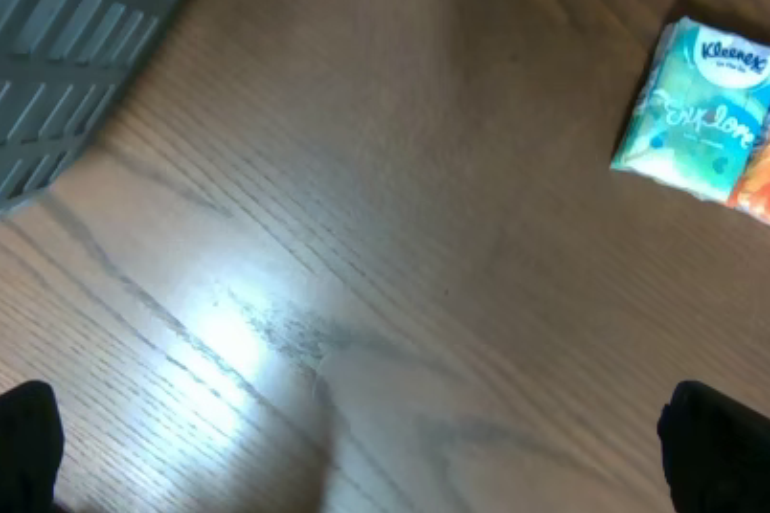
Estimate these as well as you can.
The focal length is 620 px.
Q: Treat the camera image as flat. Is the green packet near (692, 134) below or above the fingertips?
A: above
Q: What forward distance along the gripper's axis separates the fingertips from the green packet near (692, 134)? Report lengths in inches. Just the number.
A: 8
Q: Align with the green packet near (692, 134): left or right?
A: right
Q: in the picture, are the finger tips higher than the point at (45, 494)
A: yes
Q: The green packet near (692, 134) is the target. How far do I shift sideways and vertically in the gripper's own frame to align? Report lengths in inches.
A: 6 to the right; 1 down
